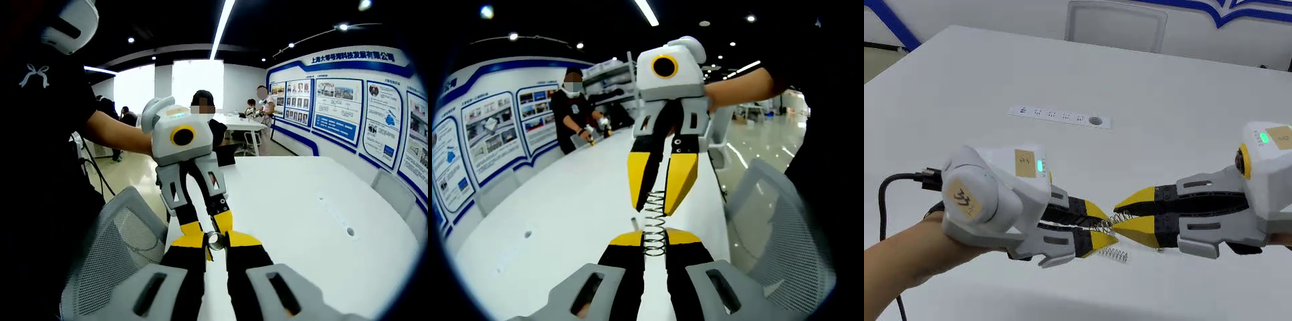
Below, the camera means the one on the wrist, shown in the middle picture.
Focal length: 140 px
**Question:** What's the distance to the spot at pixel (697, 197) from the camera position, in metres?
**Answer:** 0.409 m

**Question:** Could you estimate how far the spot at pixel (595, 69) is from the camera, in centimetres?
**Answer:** 207.5 cm

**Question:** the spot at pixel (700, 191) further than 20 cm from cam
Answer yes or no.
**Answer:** Yes

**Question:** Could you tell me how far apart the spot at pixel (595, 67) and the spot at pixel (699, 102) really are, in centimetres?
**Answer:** 280.3 cm

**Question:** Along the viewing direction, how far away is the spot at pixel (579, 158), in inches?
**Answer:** 38.6 in

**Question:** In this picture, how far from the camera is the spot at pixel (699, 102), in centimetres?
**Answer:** 14.0 cm

